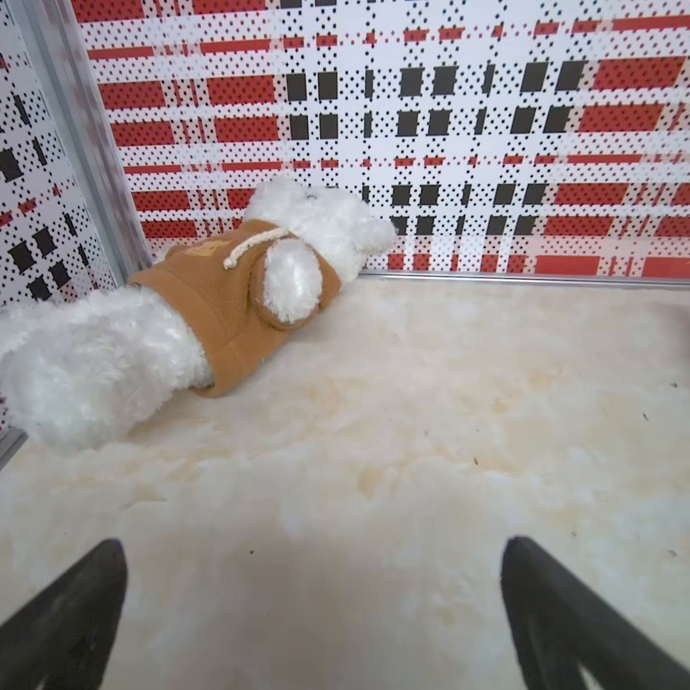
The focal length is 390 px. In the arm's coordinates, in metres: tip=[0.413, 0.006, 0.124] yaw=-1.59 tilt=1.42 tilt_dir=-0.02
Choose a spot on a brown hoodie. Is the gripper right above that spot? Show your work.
Brown hoodie: pixel (216, 295)
Spot straight below the gripper: below the picture
Gap right in the picture: about -0.062 m
Gap up in the picture: about 0.173 m
Picture right, in the arm's axes = (cos(yaw), sin(yaw)) = (cos(-1.59), sin(-1.59)) = (-0.019, -1.000)
Picture up, in the arm's axes = (-sin(yaw), cos(yaw)) = (1.000, -0.019)
Move = gap right * picture right + gap up * picture up = -0.062 * (-0.019, -1.000) + 0.173 * (1.000, -0.019) = (0.174, 0.059) m
New position = tip + move = (0.413, 0.006) + (0.174, 0.059) = (0.587, 0.065) m
Length of the move = sqrt(0.174^2 + 0.059^2) = 0.184 m
Lined up (within 0.02 m)? 0.184 >= 0.02, so no
